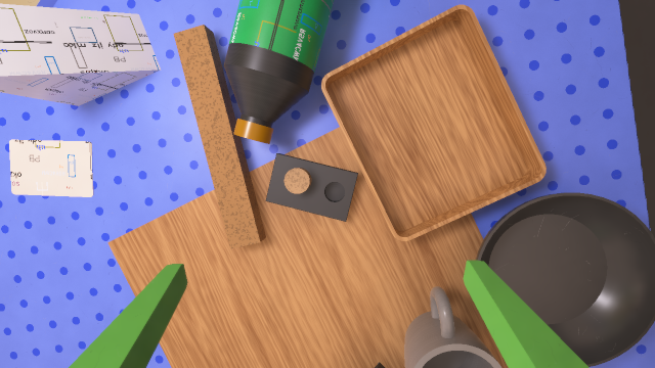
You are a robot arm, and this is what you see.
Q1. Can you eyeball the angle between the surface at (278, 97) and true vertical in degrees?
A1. 36 deg

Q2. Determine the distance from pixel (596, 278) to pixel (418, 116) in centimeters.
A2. 20.4 cm

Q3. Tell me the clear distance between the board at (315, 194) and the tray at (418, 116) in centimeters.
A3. 0.3 cm

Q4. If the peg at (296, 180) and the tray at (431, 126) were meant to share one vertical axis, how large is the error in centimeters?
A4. 11.9 cm

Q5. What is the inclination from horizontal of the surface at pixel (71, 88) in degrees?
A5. 90 deg

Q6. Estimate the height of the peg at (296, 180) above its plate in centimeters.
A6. 1.1 cm

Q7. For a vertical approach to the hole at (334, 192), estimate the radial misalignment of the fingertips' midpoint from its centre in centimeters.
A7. 1.2 cm

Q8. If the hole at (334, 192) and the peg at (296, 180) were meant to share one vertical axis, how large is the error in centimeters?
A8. 3.3 cm

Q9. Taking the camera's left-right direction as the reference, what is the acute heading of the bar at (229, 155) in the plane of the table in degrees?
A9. 76 deg

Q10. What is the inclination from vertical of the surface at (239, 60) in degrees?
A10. 67 deg

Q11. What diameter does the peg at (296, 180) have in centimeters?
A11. 2.2 cm

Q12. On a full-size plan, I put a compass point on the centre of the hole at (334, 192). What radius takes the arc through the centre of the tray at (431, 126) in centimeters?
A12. 9.6 cm

